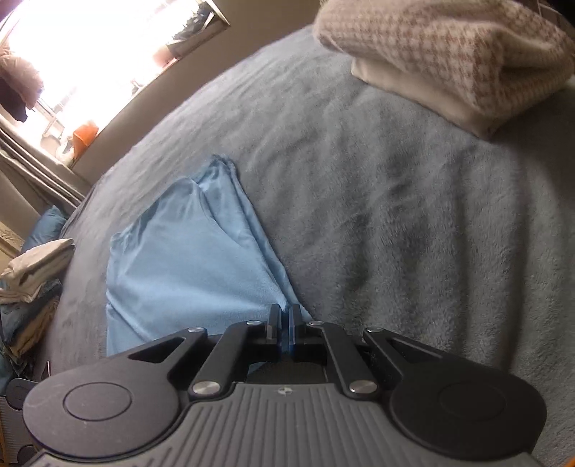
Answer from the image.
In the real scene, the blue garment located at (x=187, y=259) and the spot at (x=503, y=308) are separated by 0.276 m, point to point.
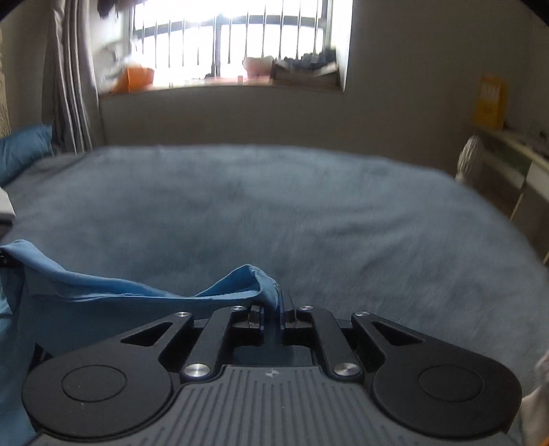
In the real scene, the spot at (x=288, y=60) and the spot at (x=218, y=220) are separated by 1.234 m, point to point.
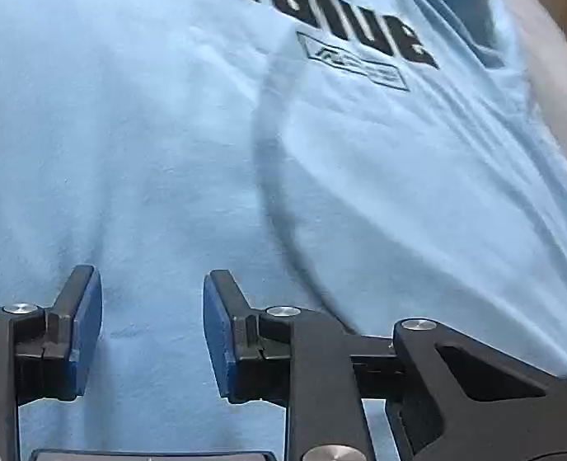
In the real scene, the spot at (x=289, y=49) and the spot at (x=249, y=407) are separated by 0.187 m, point to point.
